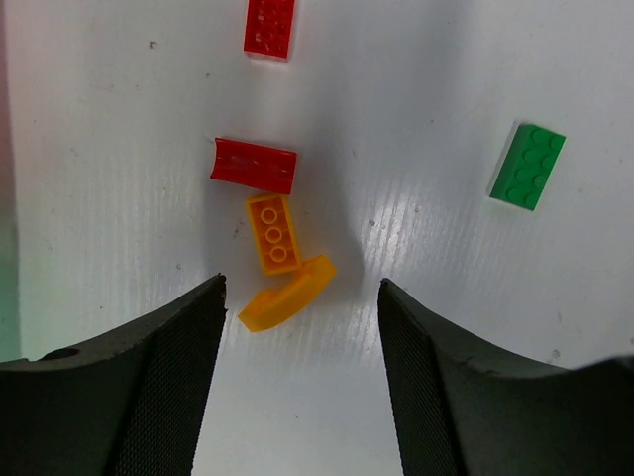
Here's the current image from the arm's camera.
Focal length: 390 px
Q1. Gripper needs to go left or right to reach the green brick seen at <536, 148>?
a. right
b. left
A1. a.

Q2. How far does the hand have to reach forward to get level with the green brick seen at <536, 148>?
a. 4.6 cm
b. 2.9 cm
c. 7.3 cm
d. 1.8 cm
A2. a.

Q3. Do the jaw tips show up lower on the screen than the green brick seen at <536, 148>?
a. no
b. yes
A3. b.

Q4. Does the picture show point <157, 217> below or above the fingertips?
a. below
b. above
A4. b.

